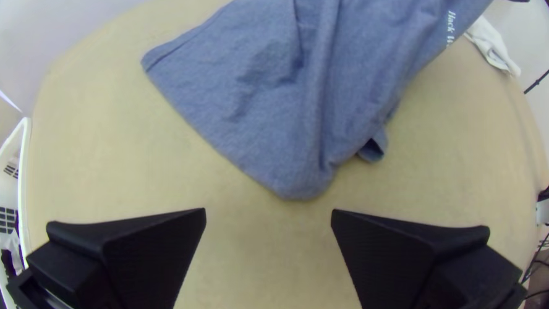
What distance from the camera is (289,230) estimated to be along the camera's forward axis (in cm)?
16.0

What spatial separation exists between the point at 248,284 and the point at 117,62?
0.315 meters

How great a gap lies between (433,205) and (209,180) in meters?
0.218

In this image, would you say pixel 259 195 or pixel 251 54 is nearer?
pixel 259 195

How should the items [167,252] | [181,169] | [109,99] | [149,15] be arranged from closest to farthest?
1. [167,252]
2. [181,169]
3. [109,99]
4. [149,15]

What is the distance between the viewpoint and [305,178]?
0.172 metres

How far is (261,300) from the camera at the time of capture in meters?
0.141

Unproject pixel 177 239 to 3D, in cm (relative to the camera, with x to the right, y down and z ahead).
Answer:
(-3.9, 3.4, 7.4)

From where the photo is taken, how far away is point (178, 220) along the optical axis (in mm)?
76

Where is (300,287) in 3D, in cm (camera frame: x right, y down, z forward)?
(2.1, 10.5, 14.5)

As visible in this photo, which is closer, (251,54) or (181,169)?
(181,169)

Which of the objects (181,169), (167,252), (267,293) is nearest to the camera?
(167,252)

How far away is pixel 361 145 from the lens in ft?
0.557

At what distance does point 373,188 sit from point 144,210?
0.205 metres

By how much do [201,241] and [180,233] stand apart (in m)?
0.089

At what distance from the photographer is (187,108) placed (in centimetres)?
18.9

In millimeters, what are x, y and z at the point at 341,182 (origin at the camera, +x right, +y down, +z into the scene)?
(57, 23, 174)

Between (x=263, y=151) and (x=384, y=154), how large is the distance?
0.362ft

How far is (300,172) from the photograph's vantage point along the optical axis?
0.568 ft

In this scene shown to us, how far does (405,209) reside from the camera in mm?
167

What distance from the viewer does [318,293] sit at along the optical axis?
5.66 inches

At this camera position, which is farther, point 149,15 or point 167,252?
point 149,15

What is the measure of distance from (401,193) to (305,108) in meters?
0.120
